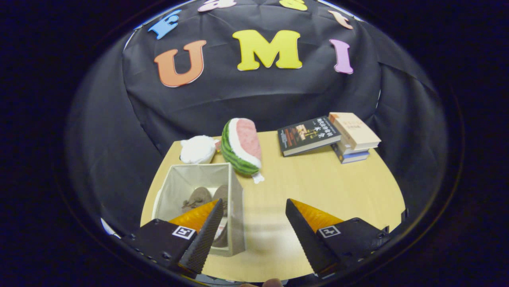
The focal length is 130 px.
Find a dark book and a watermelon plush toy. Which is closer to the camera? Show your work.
Dark book: at (311, 134), depth ≈ 52.3 cm
Watermelon plush toy: at (241, 150), depth ≈ 42.9 cm
Depths: 42.9 < 52.3
Closer to the camera: watermelon plush toy
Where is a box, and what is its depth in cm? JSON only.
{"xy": [188, 176], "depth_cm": 37.2}
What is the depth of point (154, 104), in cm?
58.7
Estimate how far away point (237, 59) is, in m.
0.508
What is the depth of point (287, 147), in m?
0.523
